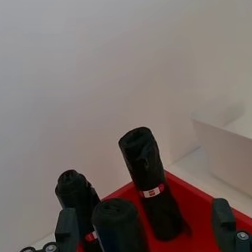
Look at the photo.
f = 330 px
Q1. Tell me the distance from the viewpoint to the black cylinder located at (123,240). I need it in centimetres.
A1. 27.8 cm

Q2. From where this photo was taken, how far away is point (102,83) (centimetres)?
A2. 53.3 cm

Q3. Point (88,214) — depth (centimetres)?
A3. 36.6 cm

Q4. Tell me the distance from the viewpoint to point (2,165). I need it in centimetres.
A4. 48.7 cm

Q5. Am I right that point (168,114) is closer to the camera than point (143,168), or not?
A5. no

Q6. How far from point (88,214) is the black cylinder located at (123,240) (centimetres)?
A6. 9.7 cm

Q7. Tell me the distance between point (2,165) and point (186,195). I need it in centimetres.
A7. 26.7 cm

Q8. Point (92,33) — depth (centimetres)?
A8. 50.8 cm

